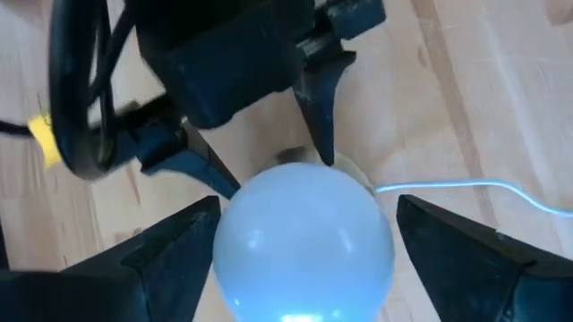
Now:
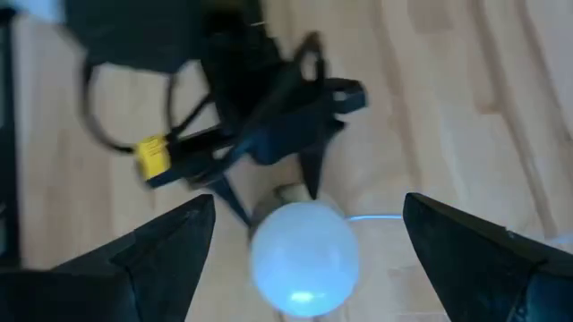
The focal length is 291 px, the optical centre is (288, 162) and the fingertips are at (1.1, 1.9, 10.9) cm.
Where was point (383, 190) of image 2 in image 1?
[419, 149]
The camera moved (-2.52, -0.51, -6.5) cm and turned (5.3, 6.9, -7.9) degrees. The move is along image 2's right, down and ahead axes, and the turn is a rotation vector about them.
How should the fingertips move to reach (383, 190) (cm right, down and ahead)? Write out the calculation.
In image 1: (419, 149)
Lens distortion: small
Without the rotation = (419, 149) rotated by (-5.3, -6.9, 7.9) degrees = (378, 191)
Disparity in x = 378 - 383 = -5 px, too small to triangulate
Depth by eye ≈ 29.9 cm
Right of the camera = (x - centre x) * depth / focal length = (383 - 288) * 29.9 / 291 = 9.8 cm
Down from the camera = (y - centre y) * depth / focal length = (190 - 162) * 29.9 / 291 = 2.9 cm
From the fingertips = (right, down, depth) - fingertips = (9.8, 2.9, 29.9) - (1.1, 1.9, 10.9) = (8.7, 1.0, 19.0) cm
Is that point where the fingertips would close? no
